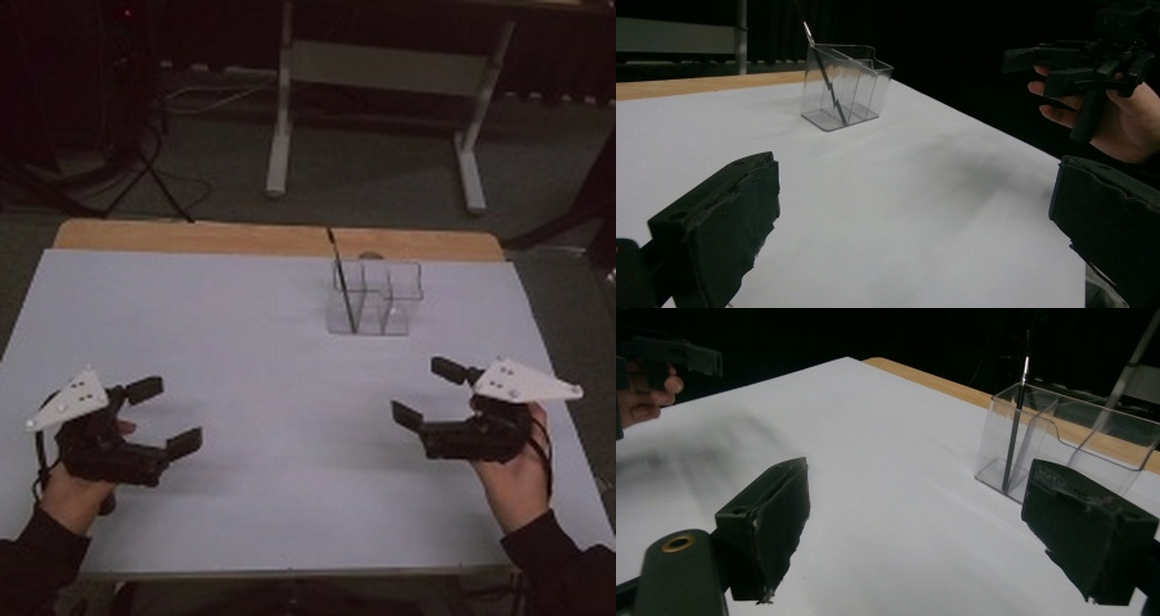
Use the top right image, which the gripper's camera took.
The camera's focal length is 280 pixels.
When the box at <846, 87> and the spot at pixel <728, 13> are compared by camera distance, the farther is the spot at pixel <728, 13>.
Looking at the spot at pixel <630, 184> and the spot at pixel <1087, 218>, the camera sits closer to the spot at pixel <1087, 218>.
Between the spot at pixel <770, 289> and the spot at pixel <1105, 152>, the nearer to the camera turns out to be the spot at pixel <770, 289>.
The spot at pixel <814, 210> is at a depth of 10.2 inches.
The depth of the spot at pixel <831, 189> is 11.4 inches.
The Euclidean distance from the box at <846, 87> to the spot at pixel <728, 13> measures 72.3 inches.
